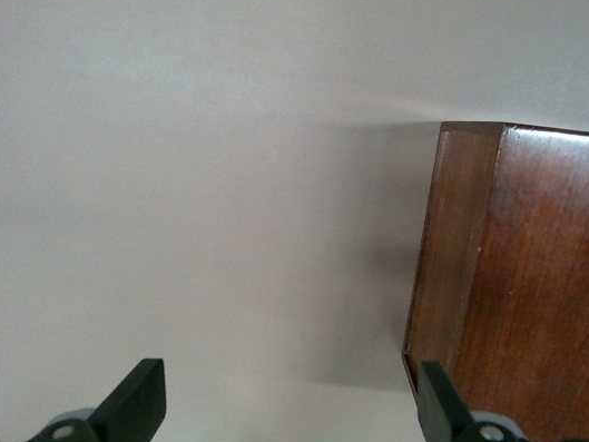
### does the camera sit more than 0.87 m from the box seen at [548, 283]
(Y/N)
N

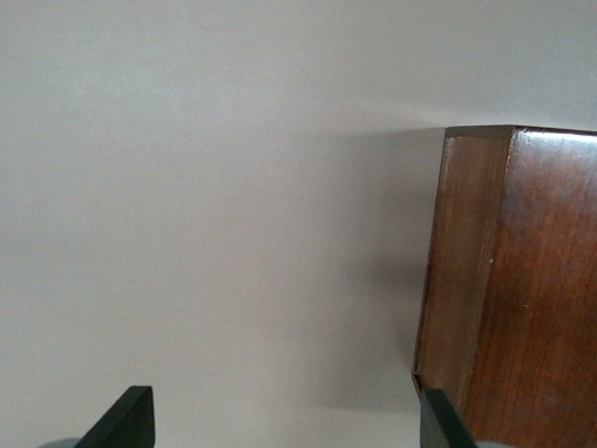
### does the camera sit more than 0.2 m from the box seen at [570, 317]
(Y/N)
Y

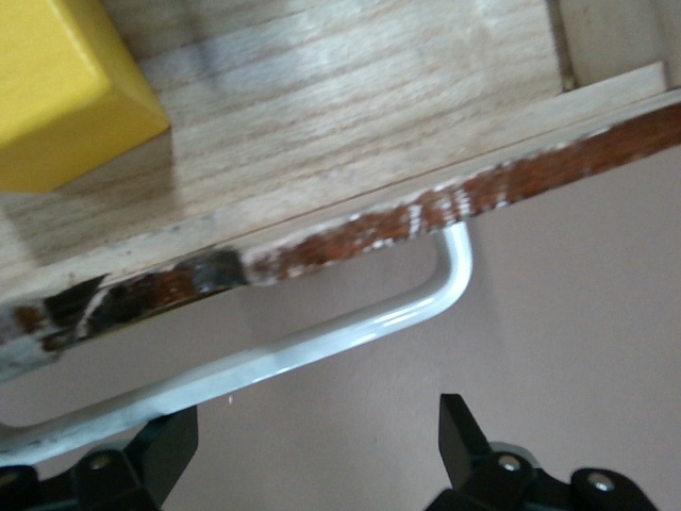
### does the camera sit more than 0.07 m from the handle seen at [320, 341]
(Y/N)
Y

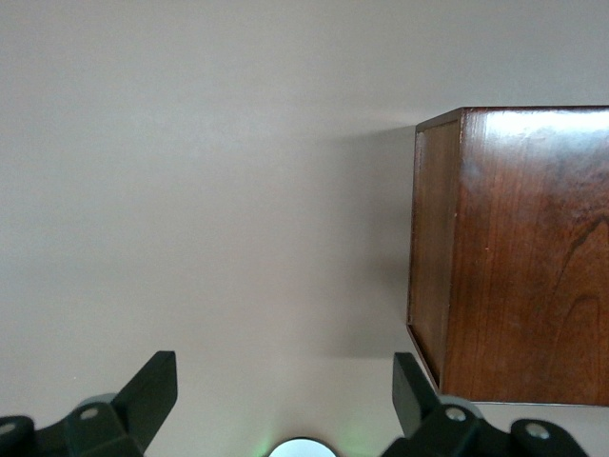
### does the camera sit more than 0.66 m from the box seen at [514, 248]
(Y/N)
N

